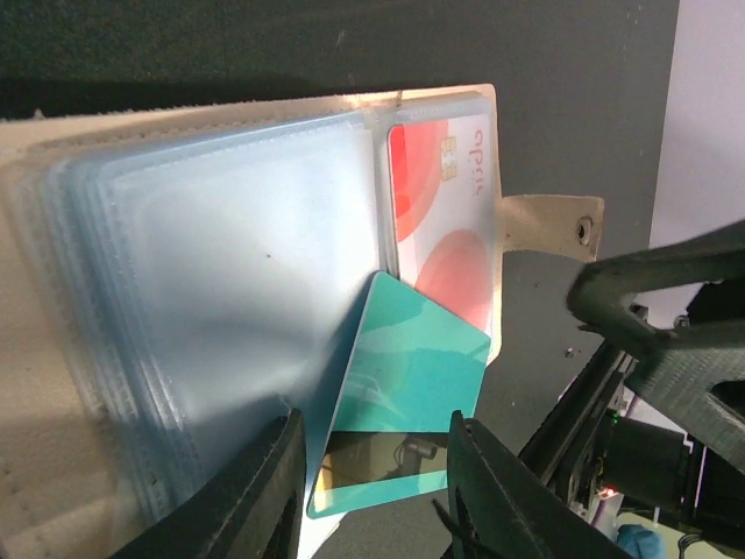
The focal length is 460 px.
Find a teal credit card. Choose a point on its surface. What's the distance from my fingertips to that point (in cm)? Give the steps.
Where the fingertips would meet: at (376, 441), depth: about 9.6 cm
Teal credit card: at (417, 361), depth: about 11.9 cm
Ahead = object depth - fingertip depth = 11.9 - 9.6 = 2.3 cm
Right of the fingertips: about 1.1 cm
Down from the fingertips: about -1.3 cm
Distance = sqrt(ahead^2 + right^2 + down^2) = sqrt(2.3^2 + 1.1^2 + (-1.3)^2) = 2.9 cm
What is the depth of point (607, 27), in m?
0.262
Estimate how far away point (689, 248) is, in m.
0.129
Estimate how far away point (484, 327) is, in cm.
15.8
